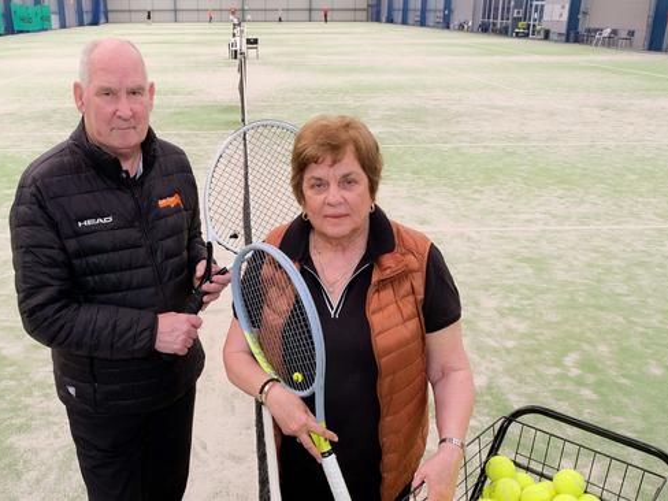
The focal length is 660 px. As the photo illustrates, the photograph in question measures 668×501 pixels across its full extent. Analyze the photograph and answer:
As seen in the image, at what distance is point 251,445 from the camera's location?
11.0ft

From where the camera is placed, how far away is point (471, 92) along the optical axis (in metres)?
16.6

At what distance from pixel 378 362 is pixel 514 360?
251cm

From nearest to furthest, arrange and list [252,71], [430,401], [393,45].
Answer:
[430,401] → [252,71] → [393,45]

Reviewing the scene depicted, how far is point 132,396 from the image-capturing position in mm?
2324

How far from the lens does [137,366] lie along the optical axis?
91.1 inches

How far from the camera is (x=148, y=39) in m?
38.3

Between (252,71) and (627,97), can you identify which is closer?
(627,97)

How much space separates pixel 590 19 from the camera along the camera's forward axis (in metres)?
35.3

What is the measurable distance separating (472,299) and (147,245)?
3356 mm

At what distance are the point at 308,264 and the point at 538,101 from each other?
14.4m

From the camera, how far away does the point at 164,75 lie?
772 inches

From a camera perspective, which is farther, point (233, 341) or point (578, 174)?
point (578, 174)

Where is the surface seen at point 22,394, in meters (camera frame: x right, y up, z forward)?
(-1.81, -0.84, 3.81)

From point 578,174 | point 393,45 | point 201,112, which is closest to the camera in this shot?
point 578,174

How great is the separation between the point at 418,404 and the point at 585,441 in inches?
68.0

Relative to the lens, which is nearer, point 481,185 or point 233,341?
point 233,341

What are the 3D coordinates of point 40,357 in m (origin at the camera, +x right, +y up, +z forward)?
(-1.89, -0.69, 4.23)

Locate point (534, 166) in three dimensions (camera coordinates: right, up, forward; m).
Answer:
(2.83, 1.19, 9.41)

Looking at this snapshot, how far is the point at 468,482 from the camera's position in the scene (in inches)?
122

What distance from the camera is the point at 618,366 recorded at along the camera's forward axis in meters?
4.21

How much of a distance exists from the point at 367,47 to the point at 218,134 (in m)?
22.7

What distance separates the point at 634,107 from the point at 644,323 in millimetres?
11134
